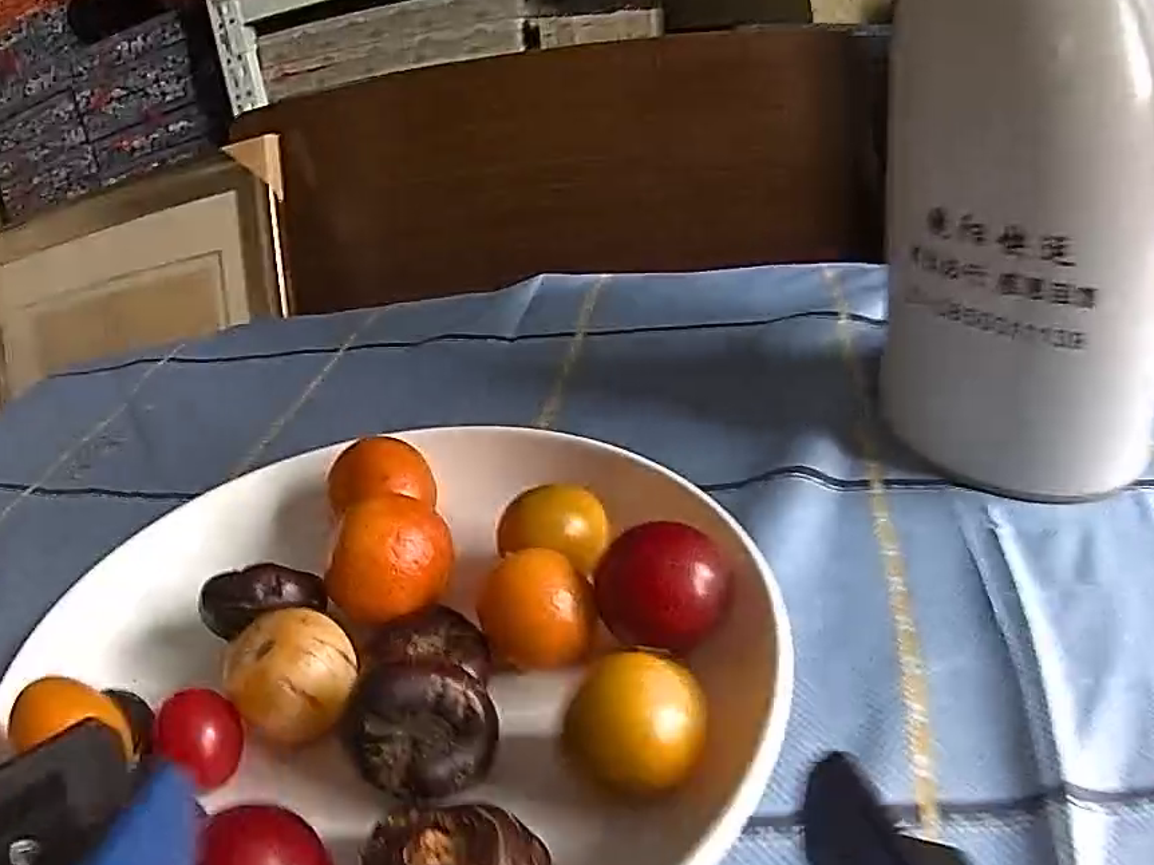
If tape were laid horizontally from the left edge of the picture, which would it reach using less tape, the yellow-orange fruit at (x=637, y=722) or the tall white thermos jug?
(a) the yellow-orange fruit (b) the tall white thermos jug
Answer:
a
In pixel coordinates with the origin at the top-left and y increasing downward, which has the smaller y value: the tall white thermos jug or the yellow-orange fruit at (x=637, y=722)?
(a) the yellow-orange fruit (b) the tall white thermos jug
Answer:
b
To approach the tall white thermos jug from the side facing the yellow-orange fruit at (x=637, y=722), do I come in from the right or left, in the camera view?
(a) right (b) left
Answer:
b
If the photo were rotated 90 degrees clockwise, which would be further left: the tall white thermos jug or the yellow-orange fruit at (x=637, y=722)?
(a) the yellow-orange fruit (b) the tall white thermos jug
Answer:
a
